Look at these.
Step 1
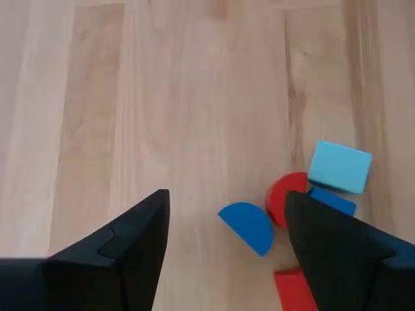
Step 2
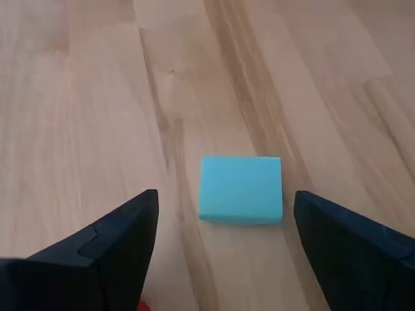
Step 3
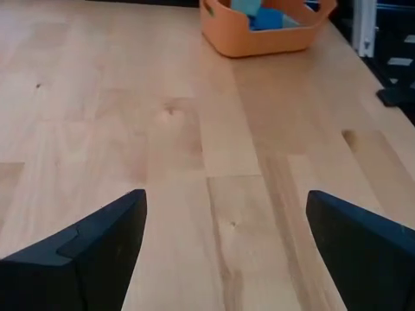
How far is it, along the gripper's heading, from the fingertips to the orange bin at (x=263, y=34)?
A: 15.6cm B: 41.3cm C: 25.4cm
C
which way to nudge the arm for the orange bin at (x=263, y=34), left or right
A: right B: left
A
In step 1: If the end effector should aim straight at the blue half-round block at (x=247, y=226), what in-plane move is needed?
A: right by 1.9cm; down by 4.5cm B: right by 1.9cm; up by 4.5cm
A
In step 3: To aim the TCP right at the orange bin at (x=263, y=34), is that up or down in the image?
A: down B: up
B
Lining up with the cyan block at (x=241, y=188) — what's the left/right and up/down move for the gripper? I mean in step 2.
right by 0.8cm; up by 0.1cm
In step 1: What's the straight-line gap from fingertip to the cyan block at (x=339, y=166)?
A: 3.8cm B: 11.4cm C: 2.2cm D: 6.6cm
B
